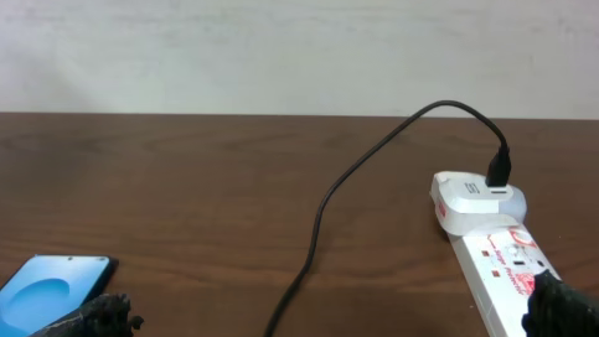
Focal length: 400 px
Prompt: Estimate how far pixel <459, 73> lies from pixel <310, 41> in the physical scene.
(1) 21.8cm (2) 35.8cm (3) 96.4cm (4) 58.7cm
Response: (1)

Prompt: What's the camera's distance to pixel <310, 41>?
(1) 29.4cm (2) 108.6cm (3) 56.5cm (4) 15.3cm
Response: (3)

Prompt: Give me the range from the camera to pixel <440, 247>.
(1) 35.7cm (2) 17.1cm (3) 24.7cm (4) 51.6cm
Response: (1)

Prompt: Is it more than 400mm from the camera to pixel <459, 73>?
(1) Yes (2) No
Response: (1)

